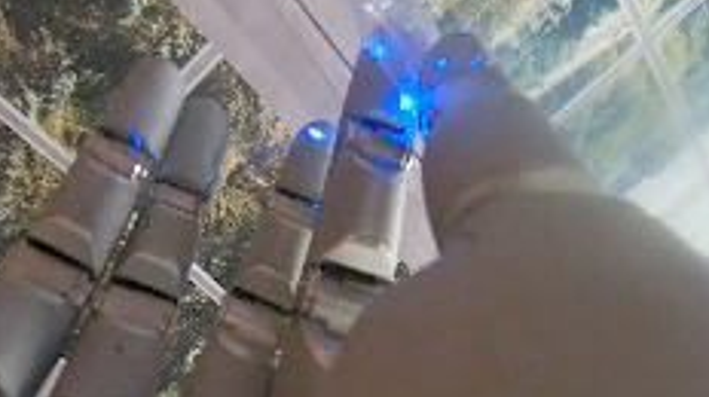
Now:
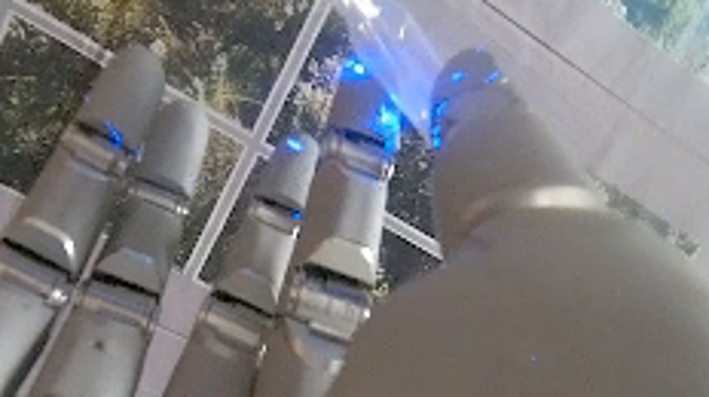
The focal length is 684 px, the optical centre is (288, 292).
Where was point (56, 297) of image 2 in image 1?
moved
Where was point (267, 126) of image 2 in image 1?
hidden
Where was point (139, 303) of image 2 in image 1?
moved
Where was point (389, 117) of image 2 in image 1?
moved
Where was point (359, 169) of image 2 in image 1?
moved
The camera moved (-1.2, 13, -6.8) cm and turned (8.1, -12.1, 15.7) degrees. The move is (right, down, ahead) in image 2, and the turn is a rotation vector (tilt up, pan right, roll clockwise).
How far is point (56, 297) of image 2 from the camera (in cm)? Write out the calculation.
In image 1: it moved, so can't triangulate
Depth by eye ≈ 11.4 cm
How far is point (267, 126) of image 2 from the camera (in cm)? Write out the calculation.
In image 1: hidden, so can't triangulate
Depth by eye ≈ 52.7 cm
